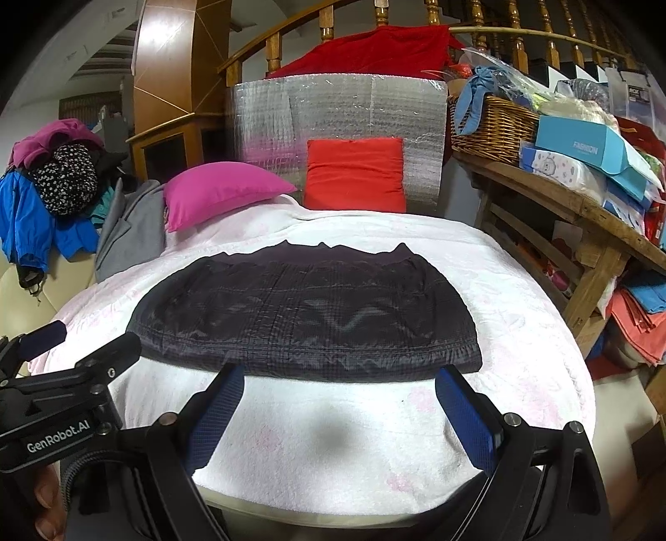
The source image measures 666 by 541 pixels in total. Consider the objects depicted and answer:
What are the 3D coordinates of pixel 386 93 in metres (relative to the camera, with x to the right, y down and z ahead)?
(0.206, -0.827, 0.811)

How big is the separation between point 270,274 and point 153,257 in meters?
0.481

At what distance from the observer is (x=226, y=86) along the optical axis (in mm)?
878

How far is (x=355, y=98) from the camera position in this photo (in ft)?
2.775

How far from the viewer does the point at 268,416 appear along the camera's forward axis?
0.910 feet

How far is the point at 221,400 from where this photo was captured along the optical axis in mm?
90

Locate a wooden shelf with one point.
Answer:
(575,208)

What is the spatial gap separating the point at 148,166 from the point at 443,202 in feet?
4.755

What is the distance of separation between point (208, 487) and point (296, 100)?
1250 millimetres

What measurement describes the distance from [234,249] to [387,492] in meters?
0.648

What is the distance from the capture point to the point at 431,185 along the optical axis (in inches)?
40.09

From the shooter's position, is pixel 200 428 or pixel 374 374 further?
pixel 374 374

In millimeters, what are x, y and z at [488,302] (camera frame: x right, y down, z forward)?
(297, 20, 436)

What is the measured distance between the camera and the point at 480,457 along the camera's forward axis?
67 mm

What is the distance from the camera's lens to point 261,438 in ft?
0.835

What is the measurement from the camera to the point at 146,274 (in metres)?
0.552

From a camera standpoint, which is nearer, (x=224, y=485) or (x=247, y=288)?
(x=224, y=485)

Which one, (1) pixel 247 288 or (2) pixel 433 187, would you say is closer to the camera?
(1) pixel 247 288
